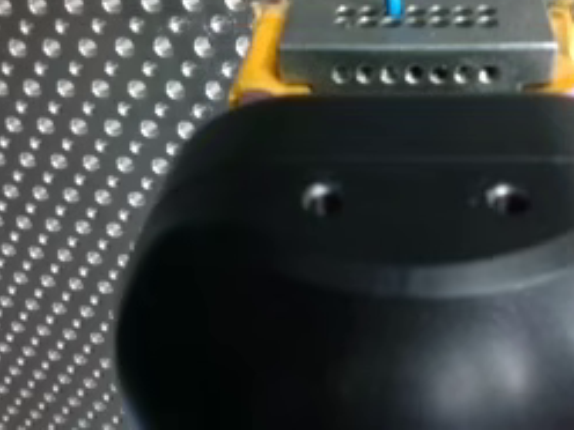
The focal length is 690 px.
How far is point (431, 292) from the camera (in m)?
0.06
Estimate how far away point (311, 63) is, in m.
0.12
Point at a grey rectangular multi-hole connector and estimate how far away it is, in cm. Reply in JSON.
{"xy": [468, 42], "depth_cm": 12.2}
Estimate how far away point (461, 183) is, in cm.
7.2
